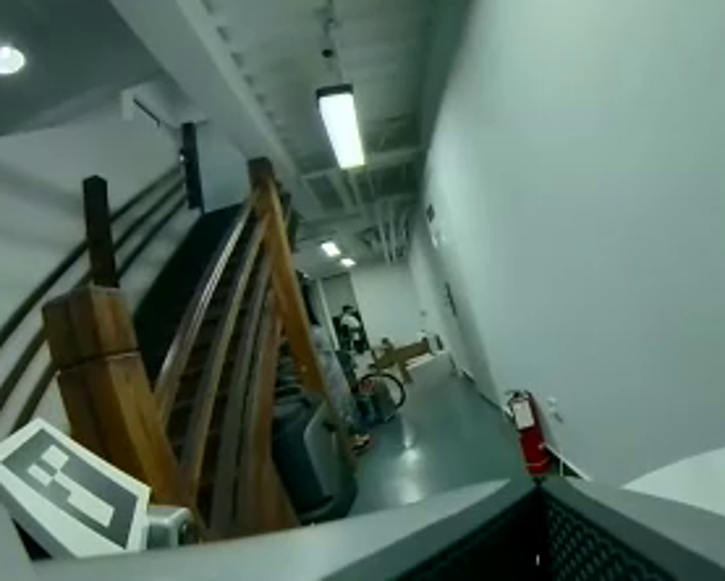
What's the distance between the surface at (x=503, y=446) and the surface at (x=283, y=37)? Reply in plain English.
Somewhere around 2.67 m.

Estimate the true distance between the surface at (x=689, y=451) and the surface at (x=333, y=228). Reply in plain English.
Looks like 4.09 m.

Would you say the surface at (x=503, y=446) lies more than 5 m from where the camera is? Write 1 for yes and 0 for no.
0

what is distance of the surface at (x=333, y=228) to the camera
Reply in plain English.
I'd say 4.47 m.

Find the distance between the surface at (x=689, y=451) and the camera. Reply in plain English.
It's about 0.65 m away.

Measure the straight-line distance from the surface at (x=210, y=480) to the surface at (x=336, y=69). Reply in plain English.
Just about 2.19 m.

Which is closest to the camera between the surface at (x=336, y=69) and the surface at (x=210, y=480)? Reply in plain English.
The surface at (x=210, y=480), by the look of it.

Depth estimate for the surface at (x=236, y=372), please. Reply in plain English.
Around 1.74 m.

